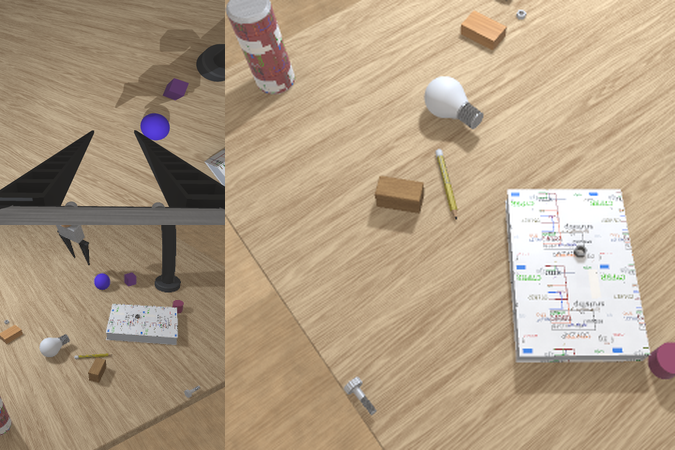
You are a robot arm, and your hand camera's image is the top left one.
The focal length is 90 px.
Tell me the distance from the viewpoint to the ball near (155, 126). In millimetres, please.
About 171 mm.

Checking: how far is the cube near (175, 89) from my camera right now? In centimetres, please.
About 20.2 cm.

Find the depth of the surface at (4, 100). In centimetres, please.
About 27.6 cm.

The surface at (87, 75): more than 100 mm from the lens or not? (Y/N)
Y.

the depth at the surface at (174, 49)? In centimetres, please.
About 25.2 cm.

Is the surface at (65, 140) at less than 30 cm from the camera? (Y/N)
Y.

